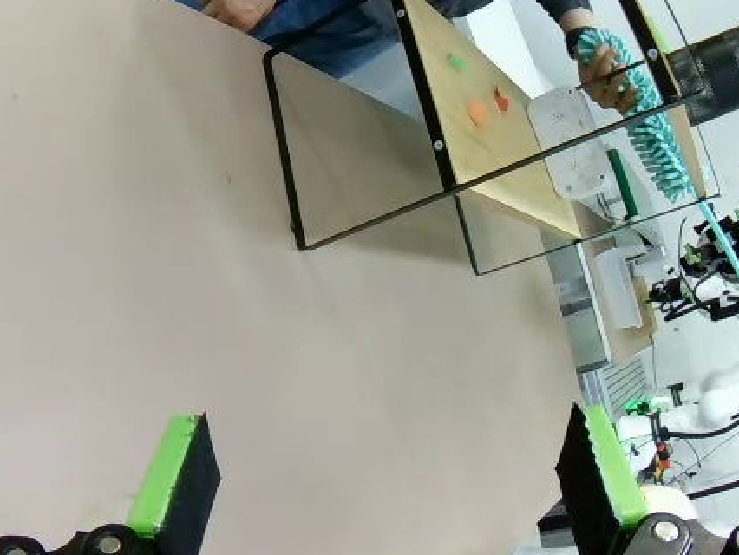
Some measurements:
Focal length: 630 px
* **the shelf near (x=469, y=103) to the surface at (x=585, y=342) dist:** 1731 millimeters
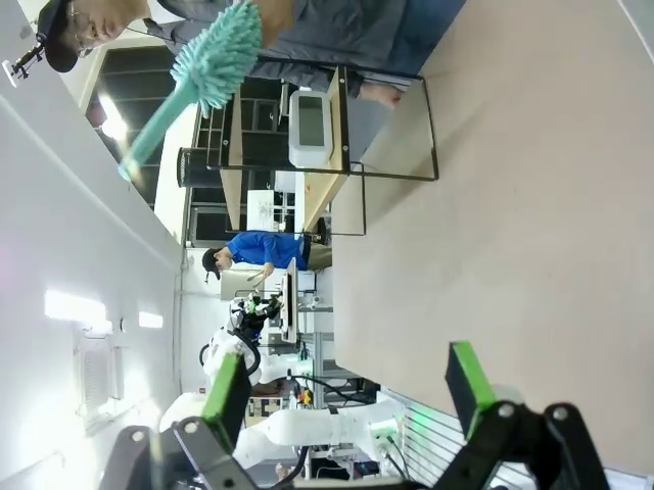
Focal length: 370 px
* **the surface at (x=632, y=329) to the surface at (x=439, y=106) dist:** 455 millimeters
